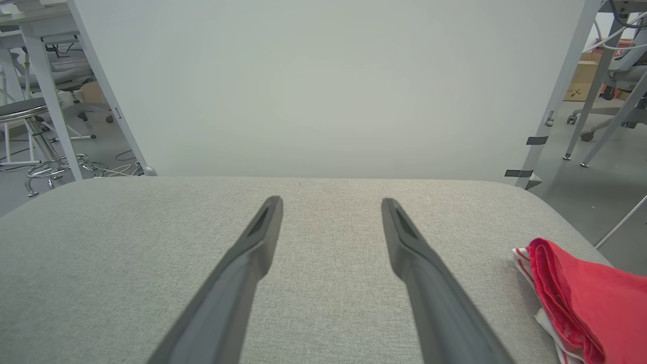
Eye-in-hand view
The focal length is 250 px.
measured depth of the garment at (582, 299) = 22.7 cm.
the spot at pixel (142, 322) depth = 26.2 cm.
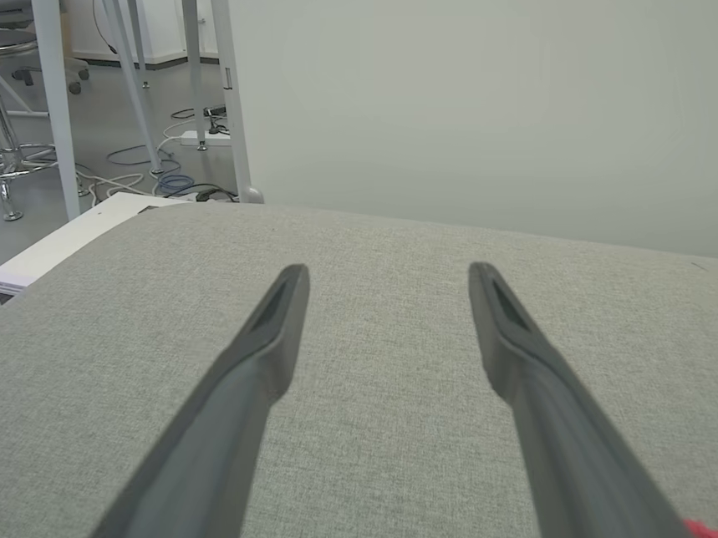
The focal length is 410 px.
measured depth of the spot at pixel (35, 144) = 132.7 cm.
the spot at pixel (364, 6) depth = 54.4 cm.
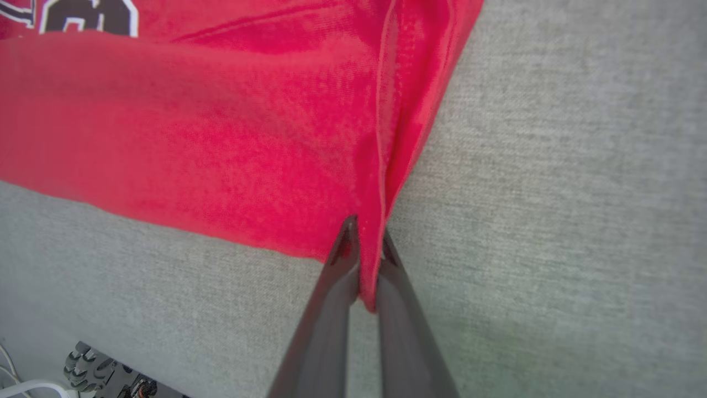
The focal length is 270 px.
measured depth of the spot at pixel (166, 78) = 11.0 cm.
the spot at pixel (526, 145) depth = 8.3 cm.
